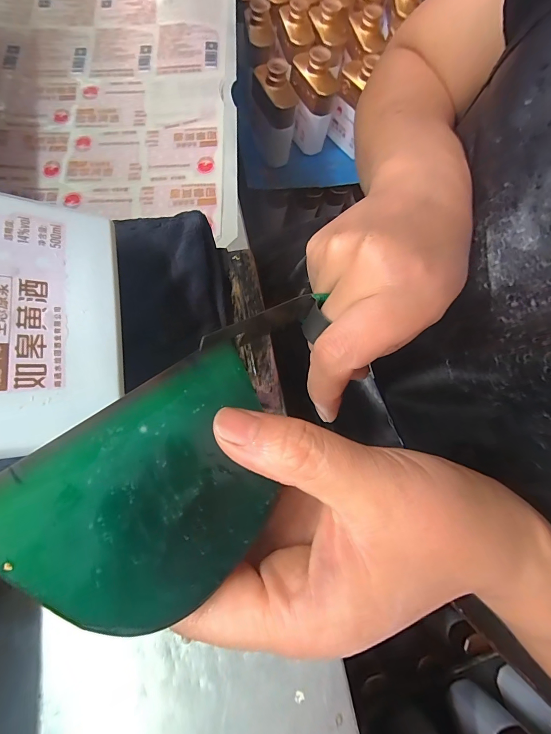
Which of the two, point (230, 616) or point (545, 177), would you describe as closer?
point (230, 616)

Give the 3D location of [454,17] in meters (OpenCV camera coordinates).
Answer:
(0.119, -0.235, 0.229)

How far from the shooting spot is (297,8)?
64.2 centimetres

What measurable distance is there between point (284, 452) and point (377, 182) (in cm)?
15.8

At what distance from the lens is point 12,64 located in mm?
350

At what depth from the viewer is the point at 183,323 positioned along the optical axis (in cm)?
20.2

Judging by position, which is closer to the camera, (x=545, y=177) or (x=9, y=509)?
(x=9, y=509)

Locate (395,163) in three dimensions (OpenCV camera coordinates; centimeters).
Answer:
(6.4, -11.1, 18.7)

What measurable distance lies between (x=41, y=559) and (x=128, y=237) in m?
0.164

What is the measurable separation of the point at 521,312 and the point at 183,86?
0.398 m

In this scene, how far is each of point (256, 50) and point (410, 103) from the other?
2.099 feet

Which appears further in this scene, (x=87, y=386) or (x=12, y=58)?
(x=12, y=58)

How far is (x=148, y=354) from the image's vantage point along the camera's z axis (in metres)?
0.193

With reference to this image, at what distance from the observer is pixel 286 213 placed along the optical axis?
32.71 inches

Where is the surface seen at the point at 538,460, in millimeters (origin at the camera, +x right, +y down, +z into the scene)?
(118, 41, 169)

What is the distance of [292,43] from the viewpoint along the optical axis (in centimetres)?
66.1

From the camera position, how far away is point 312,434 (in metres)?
0.110

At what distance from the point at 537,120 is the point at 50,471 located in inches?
9.53

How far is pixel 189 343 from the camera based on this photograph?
8.02 inches

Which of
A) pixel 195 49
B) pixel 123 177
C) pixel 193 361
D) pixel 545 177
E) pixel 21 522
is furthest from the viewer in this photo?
pixel 195 49

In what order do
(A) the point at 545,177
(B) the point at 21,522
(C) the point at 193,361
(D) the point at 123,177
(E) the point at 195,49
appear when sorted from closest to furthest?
(B) the point at 21,522
(C) the point at 193,361
(A) the point at 545,177
(D) the point at 123,177
(E) the point at 195,49

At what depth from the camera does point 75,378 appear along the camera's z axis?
0.133 metres

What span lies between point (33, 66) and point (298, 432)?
20.04 inches
